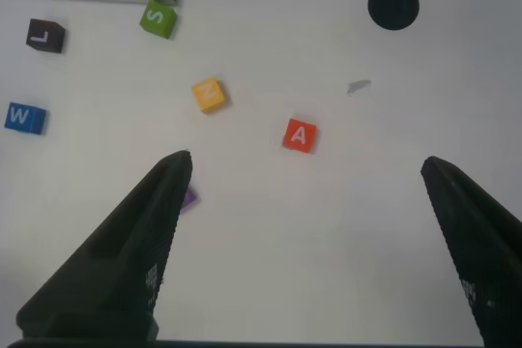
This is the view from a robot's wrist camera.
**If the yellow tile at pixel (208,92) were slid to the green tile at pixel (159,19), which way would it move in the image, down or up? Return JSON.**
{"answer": "up"}

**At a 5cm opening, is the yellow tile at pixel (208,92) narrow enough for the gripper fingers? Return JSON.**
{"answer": true}

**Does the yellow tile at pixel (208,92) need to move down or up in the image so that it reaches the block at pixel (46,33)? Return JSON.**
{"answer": "up"}

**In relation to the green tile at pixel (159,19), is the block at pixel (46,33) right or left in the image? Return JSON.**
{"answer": "left"}

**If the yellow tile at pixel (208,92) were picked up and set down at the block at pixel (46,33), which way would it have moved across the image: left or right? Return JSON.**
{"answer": "left"}

